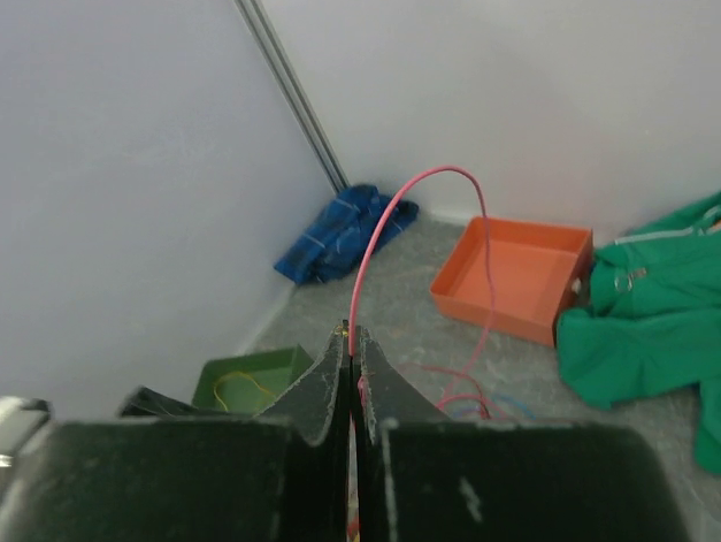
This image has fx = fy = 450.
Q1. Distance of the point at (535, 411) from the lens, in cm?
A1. The depth is 59.0 centimetres.

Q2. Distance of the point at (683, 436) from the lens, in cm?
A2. The depth is 50.8 centimetres.

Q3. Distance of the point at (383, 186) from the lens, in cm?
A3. The depth is 98.2 centimetres.

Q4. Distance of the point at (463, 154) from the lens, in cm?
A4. The depth is 78.1 centimetres.

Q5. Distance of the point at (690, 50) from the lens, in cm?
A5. The depth is 48.6 centimetres.

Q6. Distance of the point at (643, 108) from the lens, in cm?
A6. The depth is 55.8 centimetres.

